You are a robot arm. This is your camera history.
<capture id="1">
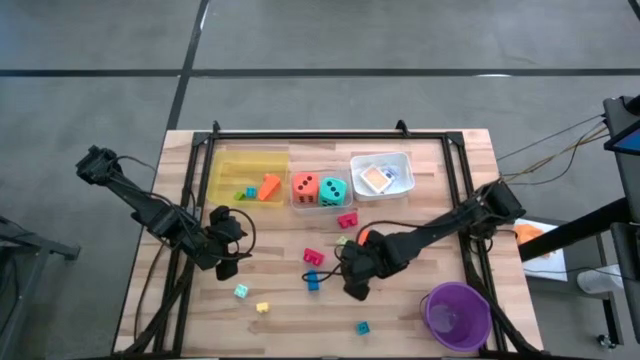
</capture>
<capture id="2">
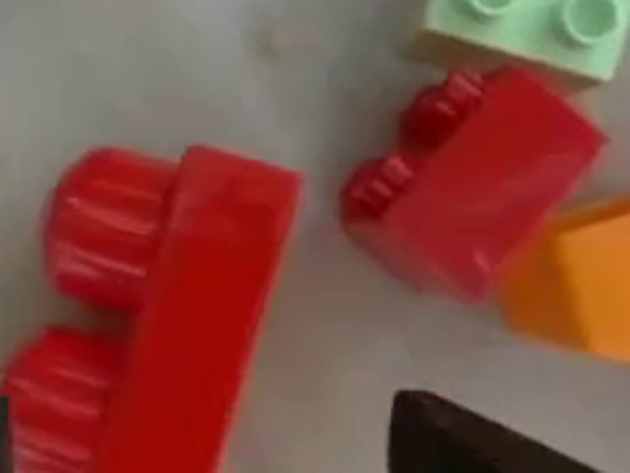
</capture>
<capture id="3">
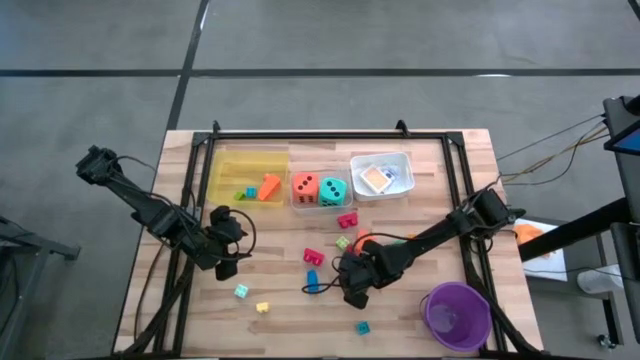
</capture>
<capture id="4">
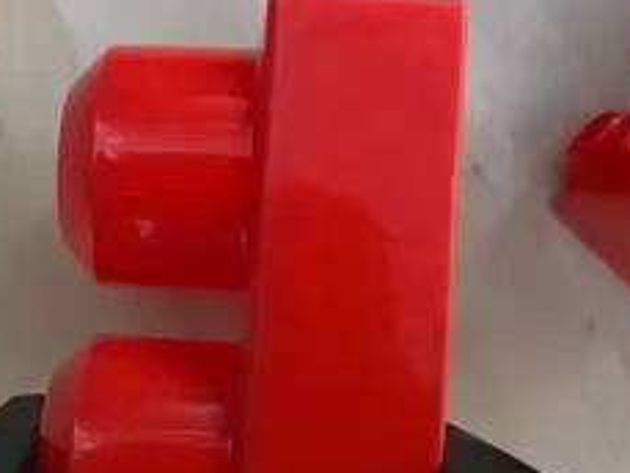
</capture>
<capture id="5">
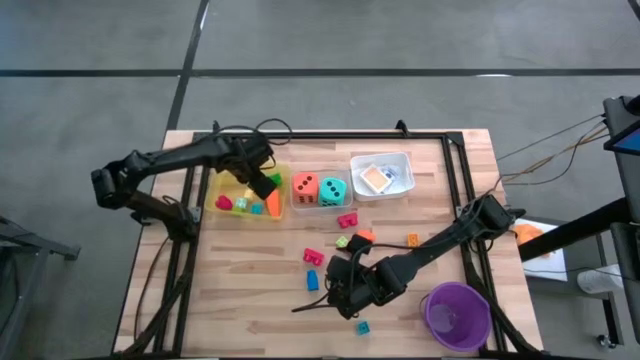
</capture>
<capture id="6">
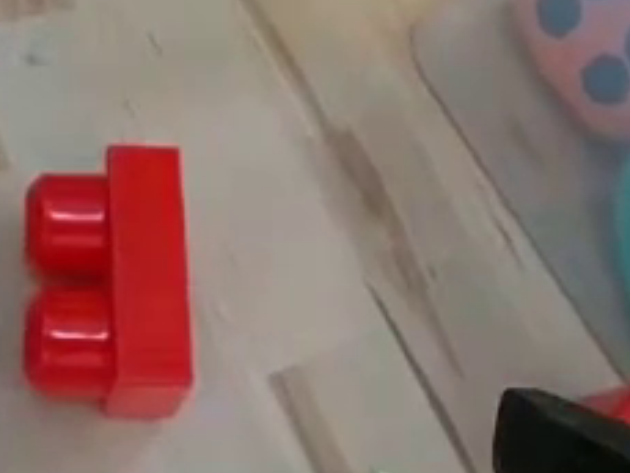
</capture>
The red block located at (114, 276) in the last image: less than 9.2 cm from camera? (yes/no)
no
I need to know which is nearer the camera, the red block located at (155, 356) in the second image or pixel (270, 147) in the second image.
That would be the red block located at (155, 356) in the second image.
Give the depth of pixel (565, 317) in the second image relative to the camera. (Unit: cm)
It's roughly 14.8 cm from the lens.
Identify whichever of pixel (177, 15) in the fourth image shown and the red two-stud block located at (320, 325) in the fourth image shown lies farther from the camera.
Looks like pixel (177, 15) in the fourth image shown.
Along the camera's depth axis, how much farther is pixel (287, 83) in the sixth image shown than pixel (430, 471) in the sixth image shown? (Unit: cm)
Approximately 4.0 cm.
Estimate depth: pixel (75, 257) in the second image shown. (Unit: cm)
About 13.9 cm from the camera.
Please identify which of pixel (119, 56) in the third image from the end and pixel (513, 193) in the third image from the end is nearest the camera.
Going with pixel (119, 56) in the third image from the end.
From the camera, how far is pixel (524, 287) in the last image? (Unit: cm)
About 29.8 cm from the camera.
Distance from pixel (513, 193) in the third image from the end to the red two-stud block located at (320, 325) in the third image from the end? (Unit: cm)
Best guess: 5.3 cm.
